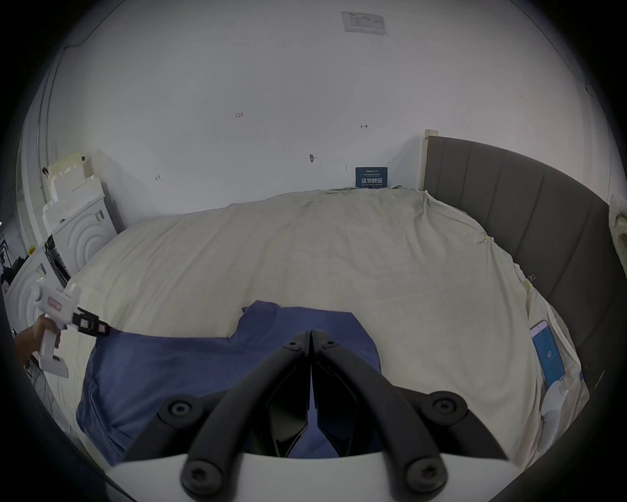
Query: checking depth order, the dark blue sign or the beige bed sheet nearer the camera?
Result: beige bed sheet
